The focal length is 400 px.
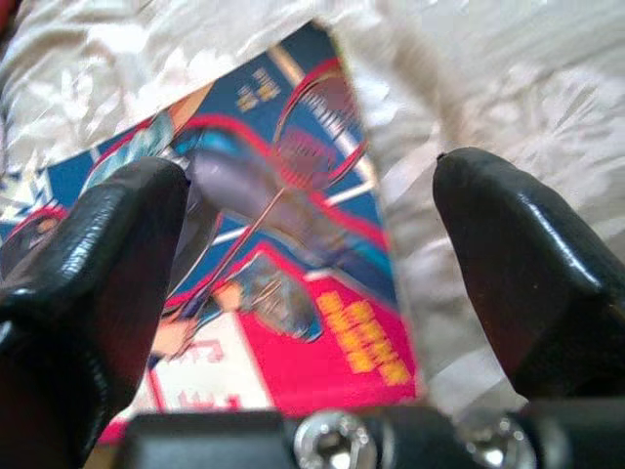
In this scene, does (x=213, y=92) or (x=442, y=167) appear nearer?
(x=442, y=167)

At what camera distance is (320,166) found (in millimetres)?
159

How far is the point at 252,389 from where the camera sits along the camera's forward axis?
0.144 meters

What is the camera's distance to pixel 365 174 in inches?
6.01

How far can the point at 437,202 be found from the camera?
0.100m

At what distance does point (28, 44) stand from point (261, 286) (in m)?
0.305

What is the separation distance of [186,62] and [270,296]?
15.2 centimetres

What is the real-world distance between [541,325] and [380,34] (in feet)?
0.502

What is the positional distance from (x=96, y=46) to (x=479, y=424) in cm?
31.9

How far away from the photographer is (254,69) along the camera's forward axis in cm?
19.4

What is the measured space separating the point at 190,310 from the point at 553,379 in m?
0.136

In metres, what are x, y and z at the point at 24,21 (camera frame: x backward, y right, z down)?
(-0.325, -0.237, -0.174)

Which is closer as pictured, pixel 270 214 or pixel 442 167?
pixel 442 167

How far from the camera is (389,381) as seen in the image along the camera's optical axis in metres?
0.125

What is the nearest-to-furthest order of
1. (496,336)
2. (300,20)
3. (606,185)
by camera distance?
1. (496,336)
2. (606,185)
3. (300,20)

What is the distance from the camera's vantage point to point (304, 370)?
0.138 meters

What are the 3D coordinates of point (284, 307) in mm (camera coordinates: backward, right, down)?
(-146, -9, 29)

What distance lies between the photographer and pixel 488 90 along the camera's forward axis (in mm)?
148

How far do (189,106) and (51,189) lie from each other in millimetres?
96

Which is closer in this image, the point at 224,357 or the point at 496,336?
the point at 496,336

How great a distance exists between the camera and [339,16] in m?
0.188

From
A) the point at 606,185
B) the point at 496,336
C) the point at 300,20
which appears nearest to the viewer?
the point at 496,336

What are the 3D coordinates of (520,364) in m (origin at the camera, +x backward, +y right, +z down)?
(-0.068, 0.037, 0.023)
